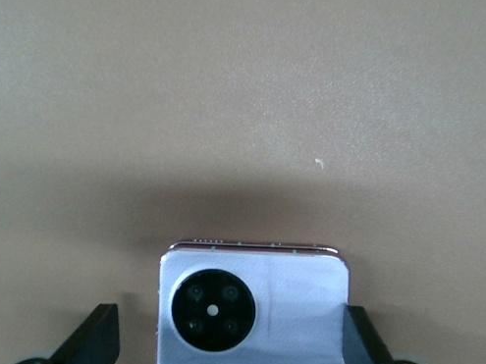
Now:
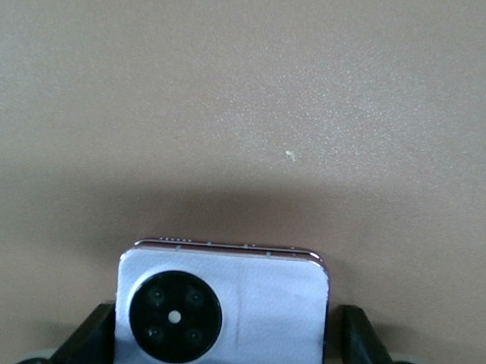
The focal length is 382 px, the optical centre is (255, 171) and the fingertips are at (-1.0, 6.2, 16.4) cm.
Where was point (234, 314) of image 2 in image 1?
[266, 306]
